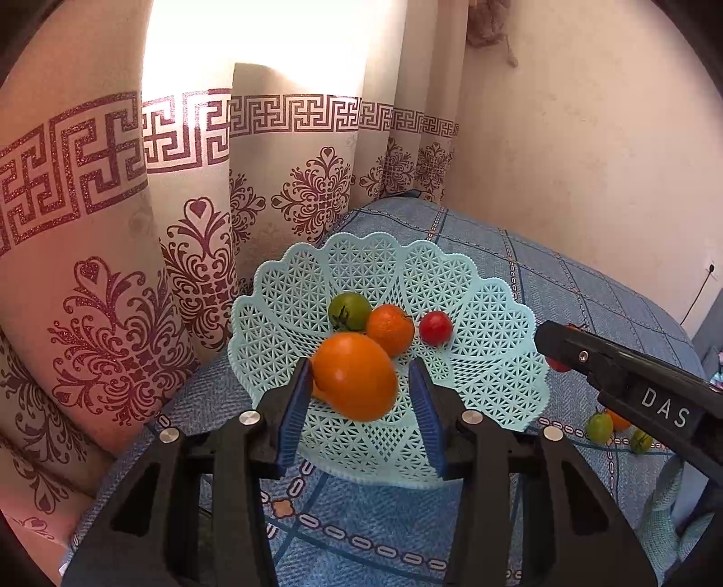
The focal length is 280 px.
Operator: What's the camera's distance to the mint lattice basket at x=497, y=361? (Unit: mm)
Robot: 195 millimetres.
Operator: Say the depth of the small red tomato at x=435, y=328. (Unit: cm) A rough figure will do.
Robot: 22 centimetres.
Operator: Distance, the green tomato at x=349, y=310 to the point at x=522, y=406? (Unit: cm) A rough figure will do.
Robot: 14 centimetres.
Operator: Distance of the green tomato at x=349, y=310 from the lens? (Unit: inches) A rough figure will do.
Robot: 8 inches.
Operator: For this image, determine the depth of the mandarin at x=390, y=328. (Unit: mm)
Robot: 194 millimetres.
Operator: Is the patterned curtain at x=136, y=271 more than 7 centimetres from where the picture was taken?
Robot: Yes.
